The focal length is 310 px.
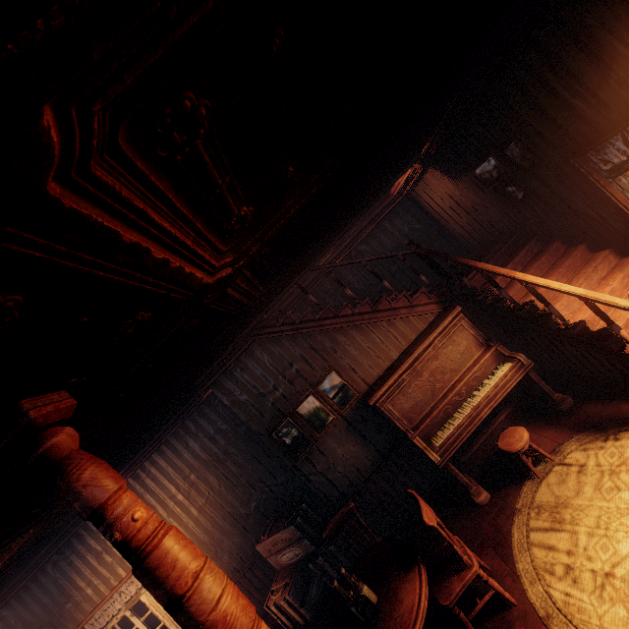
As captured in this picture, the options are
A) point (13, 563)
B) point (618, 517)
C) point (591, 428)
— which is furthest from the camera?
point (13, 563)

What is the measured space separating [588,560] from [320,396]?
11.3 ft

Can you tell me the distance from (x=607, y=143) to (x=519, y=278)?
1546 millimetres

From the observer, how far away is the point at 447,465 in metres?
4.23

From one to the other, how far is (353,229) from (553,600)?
597 centimetres

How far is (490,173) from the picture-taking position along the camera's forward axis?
183 inches

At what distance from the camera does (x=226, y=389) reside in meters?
5.17

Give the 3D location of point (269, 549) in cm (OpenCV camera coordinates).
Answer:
(-77, 406, 543)

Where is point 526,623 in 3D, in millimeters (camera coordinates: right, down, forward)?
(1895, 2766, 2814)

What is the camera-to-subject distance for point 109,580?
6.14 metres

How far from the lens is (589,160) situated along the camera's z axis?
3.52 meters

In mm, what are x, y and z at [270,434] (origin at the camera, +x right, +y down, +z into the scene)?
(-708, 1950, 5094)

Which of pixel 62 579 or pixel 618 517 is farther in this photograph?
pixel 62 579

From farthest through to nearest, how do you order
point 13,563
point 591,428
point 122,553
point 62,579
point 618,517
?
point 62,579 > point 13,563 > point 591,428 > point 618,517 > point 122,553

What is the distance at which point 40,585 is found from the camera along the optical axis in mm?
6098

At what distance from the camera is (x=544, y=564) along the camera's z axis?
9.95 ft

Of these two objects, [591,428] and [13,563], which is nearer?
[591,428]

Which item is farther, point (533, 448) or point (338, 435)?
point (338, 435)

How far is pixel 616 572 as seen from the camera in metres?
2.59

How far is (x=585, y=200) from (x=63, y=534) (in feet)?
33.6

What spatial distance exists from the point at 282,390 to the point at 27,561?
5.45m

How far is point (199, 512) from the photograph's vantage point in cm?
627

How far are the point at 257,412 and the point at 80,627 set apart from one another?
5669 millimetres
